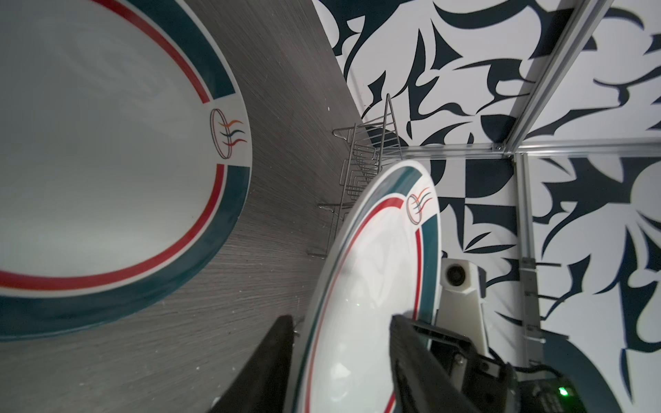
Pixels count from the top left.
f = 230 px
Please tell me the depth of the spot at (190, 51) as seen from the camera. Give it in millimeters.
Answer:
181 mm
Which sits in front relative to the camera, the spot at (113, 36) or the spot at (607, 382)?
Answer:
The spot at (113, 36)
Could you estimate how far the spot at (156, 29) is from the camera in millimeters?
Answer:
162 mm
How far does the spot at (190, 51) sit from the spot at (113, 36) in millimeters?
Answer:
45 mm
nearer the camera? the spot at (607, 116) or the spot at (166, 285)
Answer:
The spot at (166, 285)
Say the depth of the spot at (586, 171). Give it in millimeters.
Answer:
651 mm
